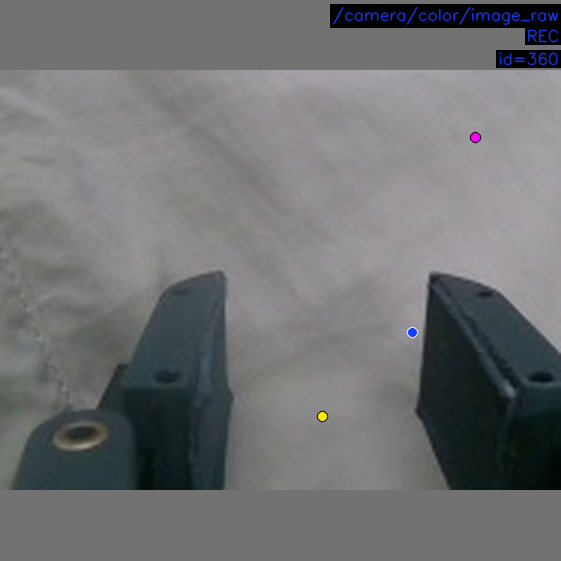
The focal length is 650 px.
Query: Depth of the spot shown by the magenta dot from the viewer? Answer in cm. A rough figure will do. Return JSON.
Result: {"value_cm": 18}
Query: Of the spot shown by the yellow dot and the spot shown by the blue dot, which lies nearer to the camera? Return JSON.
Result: {"value": "spot shown by the yellow dot"}
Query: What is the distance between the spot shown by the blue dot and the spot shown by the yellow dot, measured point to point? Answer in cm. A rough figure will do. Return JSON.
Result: {"value_cm": 3}
